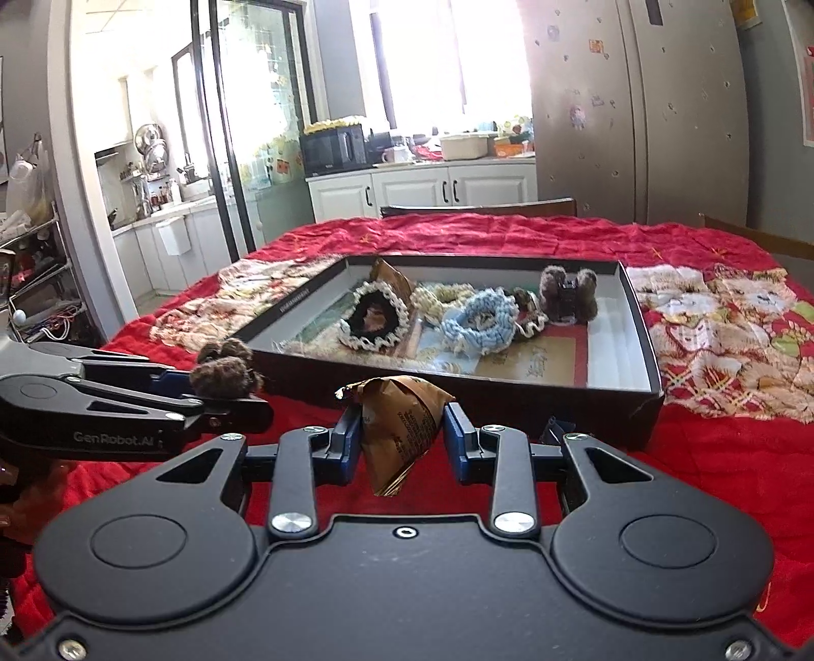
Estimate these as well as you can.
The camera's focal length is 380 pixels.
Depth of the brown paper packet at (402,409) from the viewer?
124 mm
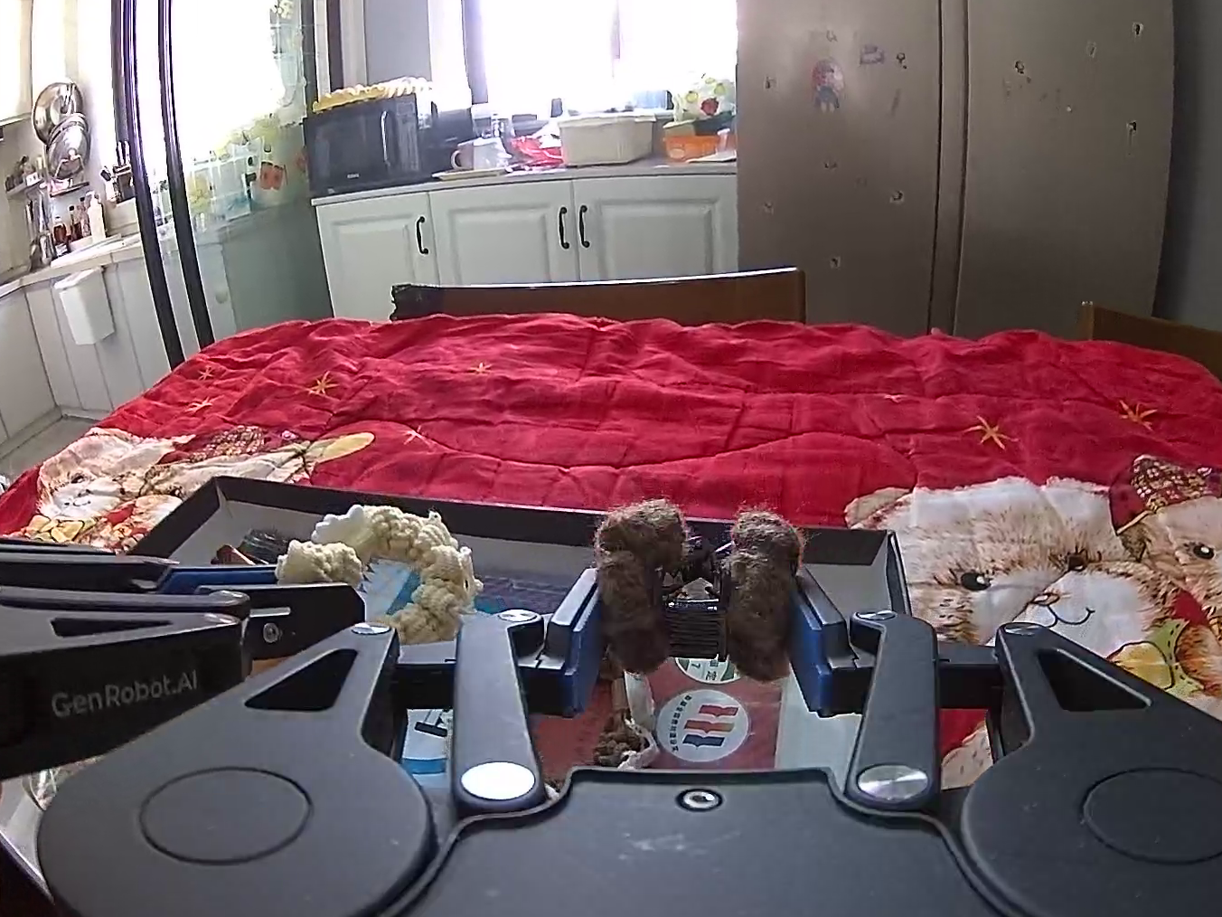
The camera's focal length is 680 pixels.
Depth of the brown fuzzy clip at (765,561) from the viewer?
128 mm
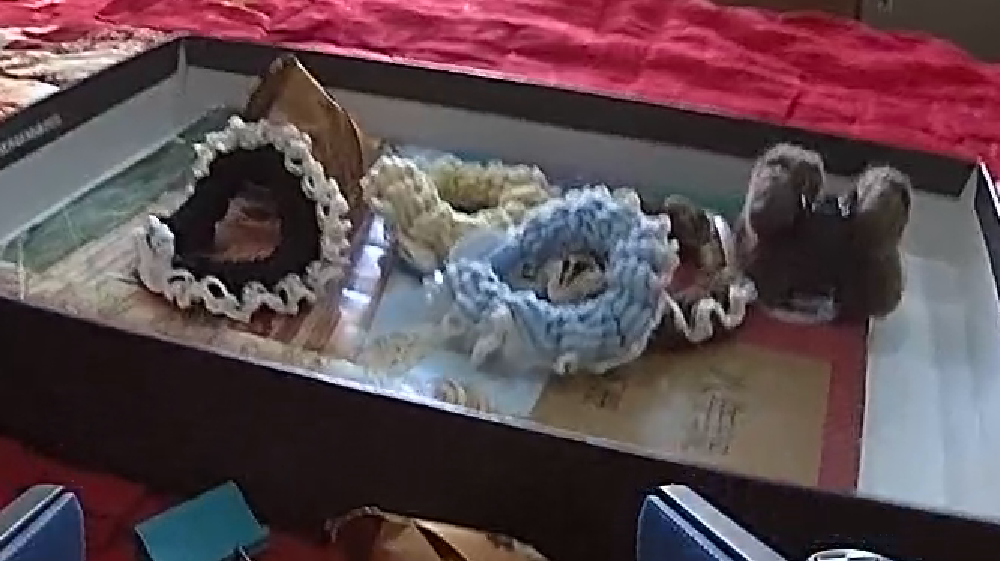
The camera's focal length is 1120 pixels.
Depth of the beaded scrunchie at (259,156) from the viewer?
343 mm
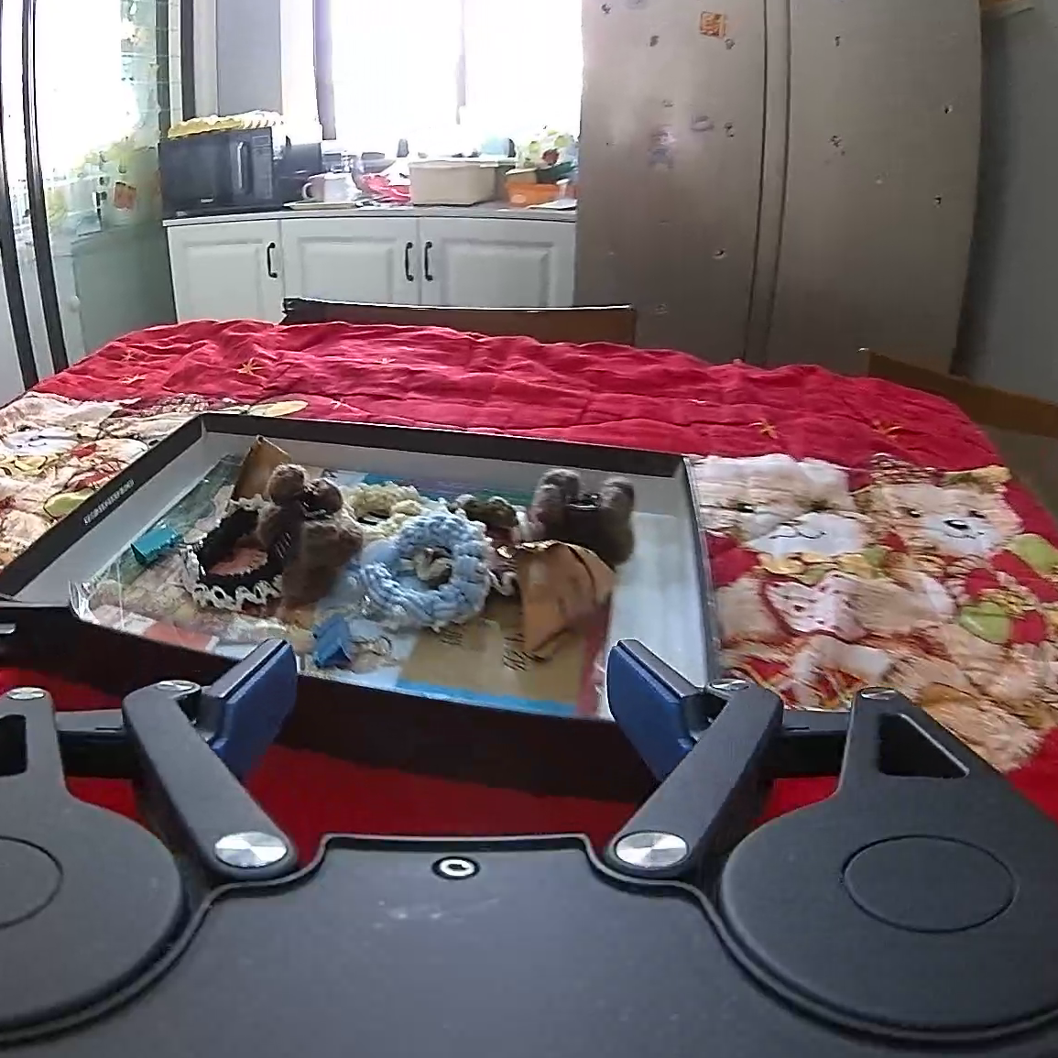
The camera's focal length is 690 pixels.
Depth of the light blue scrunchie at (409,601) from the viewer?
292 mm
